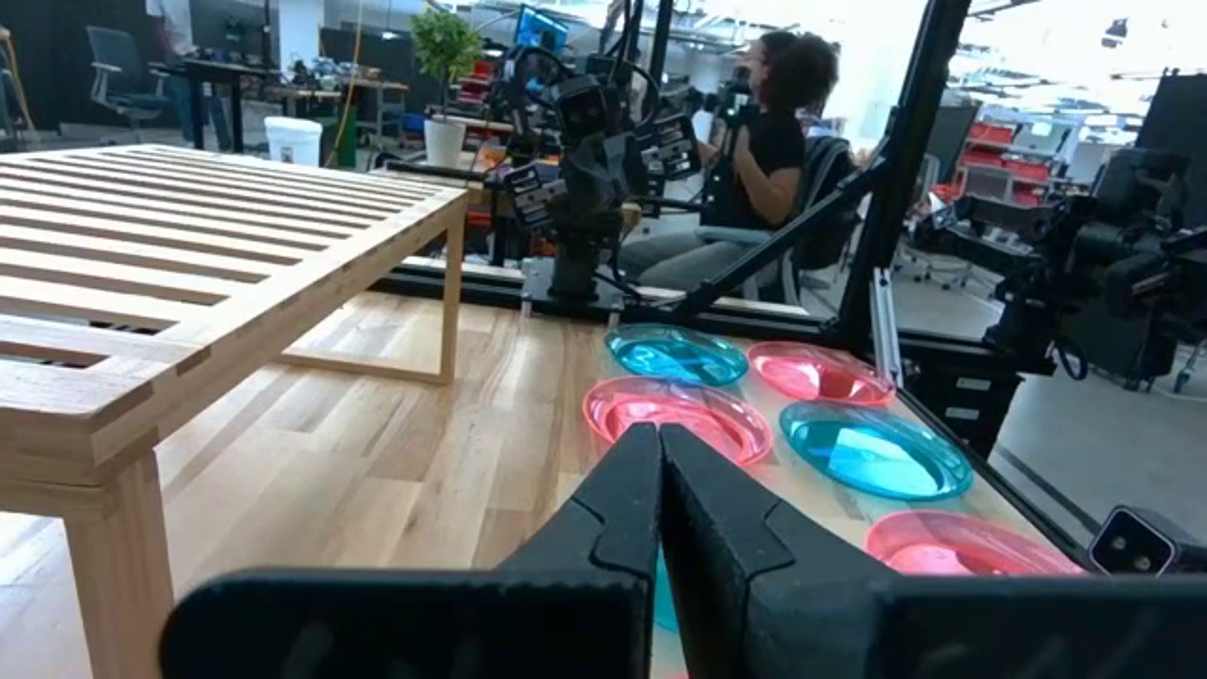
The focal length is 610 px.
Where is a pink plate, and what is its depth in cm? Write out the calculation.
Position in the image: (627, 398)
Opposite edges: (583, 401), (771, 434)
Span in the image = sqrt((771 - 583)^2 + (434 - 401)^2) = 191 px
Physical span: about 16.8 cm
Distance from the camera = focal length * physical span / span in the image = 610 * 16.8 / 191 = 53.7 cm
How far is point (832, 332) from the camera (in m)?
0.788
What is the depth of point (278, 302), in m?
0.216
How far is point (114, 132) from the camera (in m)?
4.660
